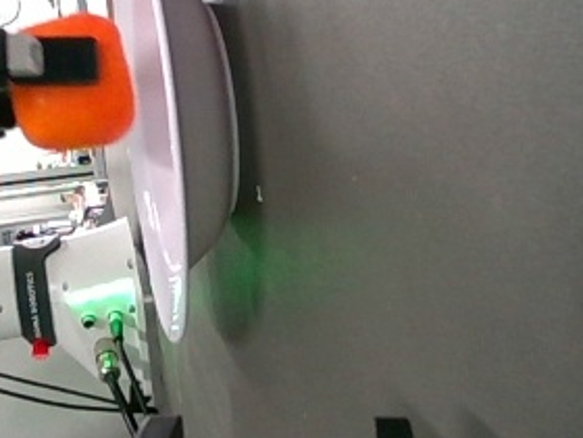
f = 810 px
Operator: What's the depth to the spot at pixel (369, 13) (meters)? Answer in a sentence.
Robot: The estimated depth of the spot at pixel (369, 13) from the camera is 0.19 meters.
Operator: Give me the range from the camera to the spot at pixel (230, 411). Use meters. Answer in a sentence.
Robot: The estimated depth of the spot at pixel (230, 411) from the camera is 0.48 meters.
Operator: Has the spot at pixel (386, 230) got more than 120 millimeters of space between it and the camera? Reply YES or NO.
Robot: YES.
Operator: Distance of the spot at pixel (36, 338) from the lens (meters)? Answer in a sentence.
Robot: In this image, the depth of the spot at pixel (36, 338) is roughly 0.96 meters.
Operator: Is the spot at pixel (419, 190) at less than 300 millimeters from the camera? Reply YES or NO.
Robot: YES.
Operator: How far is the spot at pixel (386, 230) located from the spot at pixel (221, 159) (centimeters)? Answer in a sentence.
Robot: The vector from the spot at pixel (386, 230) to the spot at pixel (221, 159) has a length of 15 centimeters.
